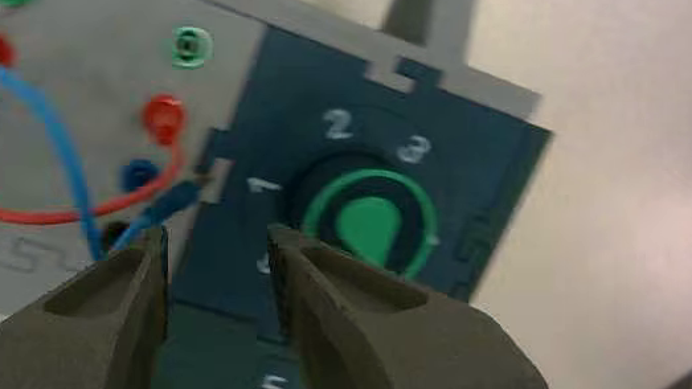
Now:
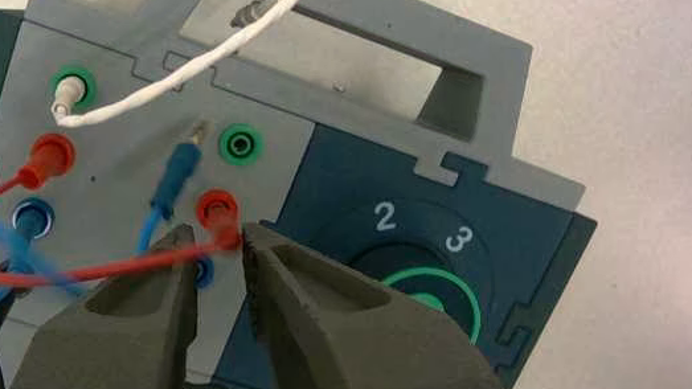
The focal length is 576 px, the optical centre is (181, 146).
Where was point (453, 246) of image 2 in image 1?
[408, 157]
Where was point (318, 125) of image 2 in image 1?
[268, 26]
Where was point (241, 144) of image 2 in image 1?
[188, 46]
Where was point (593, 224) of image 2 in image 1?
[550, 135]
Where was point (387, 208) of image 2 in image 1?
[341, 116]
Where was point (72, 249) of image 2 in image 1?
[13, 158]
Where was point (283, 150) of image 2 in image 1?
[232, 52]
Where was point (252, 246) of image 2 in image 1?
on the gripper
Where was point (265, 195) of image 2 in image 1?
[214, 100]
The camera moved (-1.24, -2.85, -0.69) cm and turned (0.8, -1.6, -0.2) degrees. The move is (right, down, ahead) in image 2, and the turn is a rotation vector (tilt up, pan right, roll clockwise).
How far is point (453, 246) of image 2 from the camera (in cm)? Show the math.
In image 1: (408, 157)
Lens distortion: small
With the camera's turn undone = (408, 157) rotated by (-0.8, 1.6, 0.2) degrees = (427, 166)
Parallax in y = 166 - 246 = -80 px
Pixels from centre = 166 - 146 = 20 px
Depth = (focal length * move down - pixels from centre * move ahead) / parallax = (576 * (-2.85) - 20 * (-0.69)) / (-80) = (-1641.6 - (-13.8)) / (-80) = -1627.8 / (-80) = 20.3 cm
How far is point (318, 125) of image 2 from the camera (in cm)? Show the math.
In image 1: (268, 26)
Lens distortion: small
With the camera's turn undone = (268, 26) rotated by (-0.8, 1.6, 0.2) degrees = (285, 34)
Parallax in y = 34 - 125 = -91 px
Pixels from centre = 34 - 146 = -112 px
Depth = (focal length * move down - pixels from centre * move ahead) / parallax = (576 * (-2.85) - (-112) * (-0.69)) / (-91) = (-1641.6 - 77.28) / (-91) = -1718.88 / (-91) = 18.9 cm
